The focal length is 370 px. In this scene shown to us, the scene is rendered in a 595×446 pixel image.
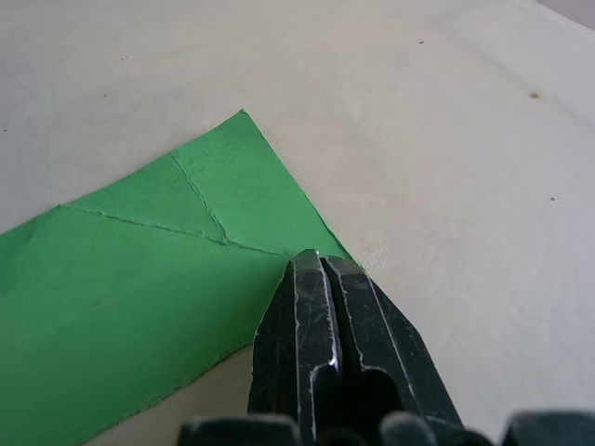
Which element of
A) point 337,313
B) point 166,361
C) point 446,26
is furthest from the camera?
point 446,26

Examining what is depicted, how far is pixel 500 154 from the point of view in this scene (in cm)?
12.9

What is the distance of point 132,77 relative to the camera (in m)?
0.159

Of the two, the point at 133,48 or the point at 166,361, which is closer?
the point at 166,361

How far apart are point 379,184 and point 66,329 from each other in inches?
4.03

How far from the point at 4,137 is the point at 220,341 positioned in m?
0.124

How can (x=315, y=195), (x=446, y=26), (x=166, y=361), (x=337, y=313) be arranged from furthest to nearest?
1. (x=446, y=26)
2. (x=315, y=195)
3. (x=166, y=361)
4. (x=337, y=313)

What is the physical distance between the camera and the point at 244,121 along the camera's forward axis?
14.1cm

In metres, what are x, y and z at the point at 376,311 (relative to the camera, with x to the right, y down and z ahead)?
(0.015, 0.017, 0.068)

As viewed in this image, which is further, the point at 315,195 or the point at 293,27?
the point at 293,27

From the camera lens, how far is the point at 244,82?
0.155 metres

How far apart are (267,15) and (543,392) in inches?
7.43

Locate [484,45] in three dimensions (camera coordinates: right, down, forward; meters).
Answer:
(0.084, -0.078, 0.160)

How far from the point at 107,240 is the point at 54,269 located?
0.054 feet

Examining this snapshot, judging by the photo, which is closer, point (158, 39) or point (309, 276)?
point (309, 276)

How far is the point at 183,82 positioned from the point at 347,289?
4.96 inches

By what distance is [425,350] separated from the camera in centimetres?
6.2

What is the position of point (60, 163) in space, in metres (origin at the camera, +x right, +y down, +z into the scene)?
(-0.087, -0.021, 0.132)

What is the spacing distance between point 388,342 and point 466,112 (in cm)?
11.2

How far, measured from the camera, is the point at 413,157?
0.130 m

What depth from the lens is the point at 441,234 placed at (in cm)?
11.2

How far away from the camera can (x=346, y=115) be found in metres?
0.142

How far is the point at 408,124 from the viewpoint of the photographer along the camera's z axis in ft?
0.454
